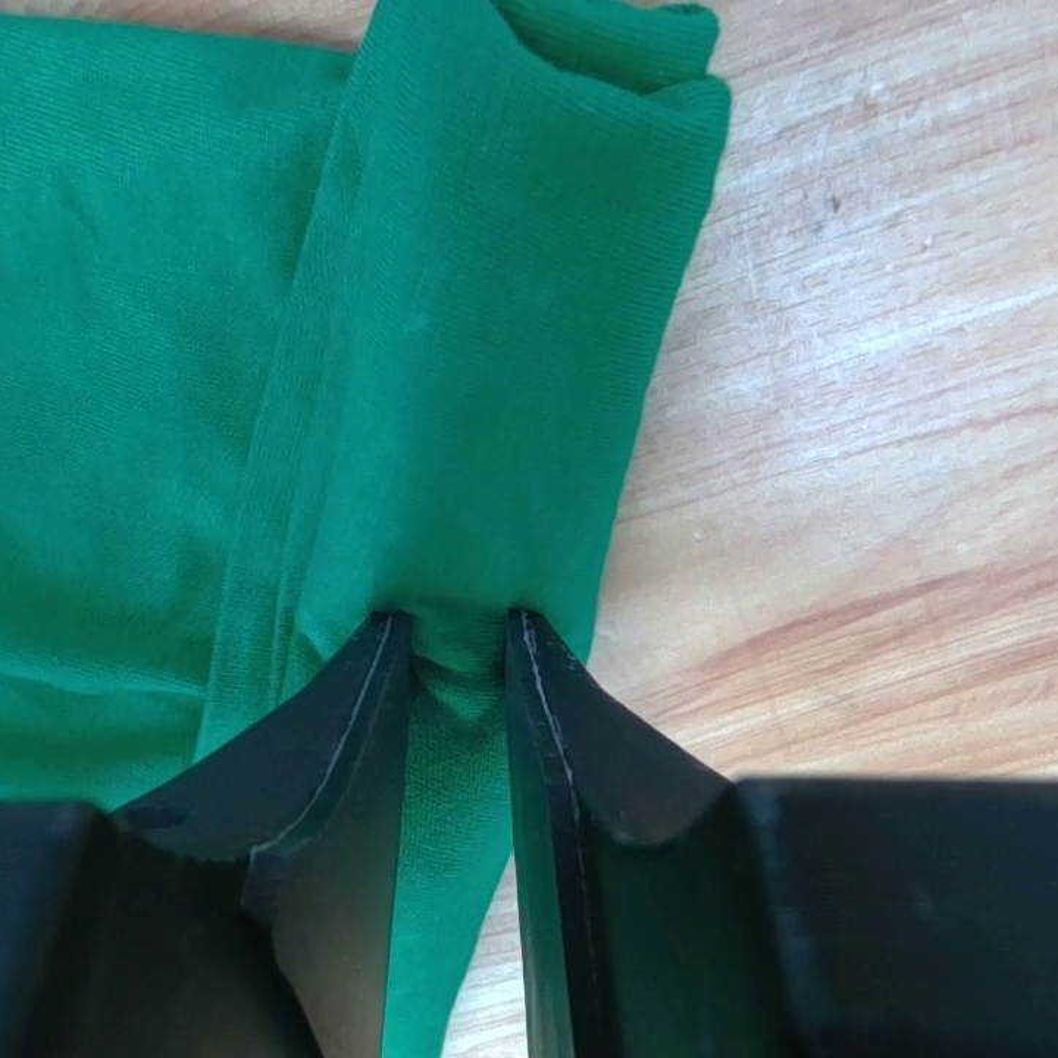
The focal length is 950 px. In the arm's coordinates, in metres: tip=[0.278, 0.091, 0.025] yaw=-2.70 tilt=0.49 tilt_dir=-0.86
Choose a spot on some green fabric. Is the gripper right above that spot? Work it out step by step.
Green fabric: pixel (93, 343)
Where the gripper would land: (453, 634)
Gap right in the picture ≈ -0.056 m
Gap up in the picture ≈ 0.044 m
Picture right, in the arm's axes = (cos(yaw), sin(yaw)) = (cos(-2.70), sin(-2.70)) = (-0.904, -0.427)
Picture up, in the arm's axes = (-sin(yaw), cos(yaw)) = (0.427, -0.904)
Move = gap right × picture right + gap up × picture up = -0.056 × (-0.904, -0.427) + 0.044 × (0.427, -0.904) = (0.069, -0.016) m
New position = tip + move = (0.278, 0.091) + (0.069, -0.016) = (0.347, 0.075) m
Distance to move = √(0.069² + (-0.016)²) = 0.071 m
Lined up (within 0.02 m)? 0.071 ≥ 0.02, so no
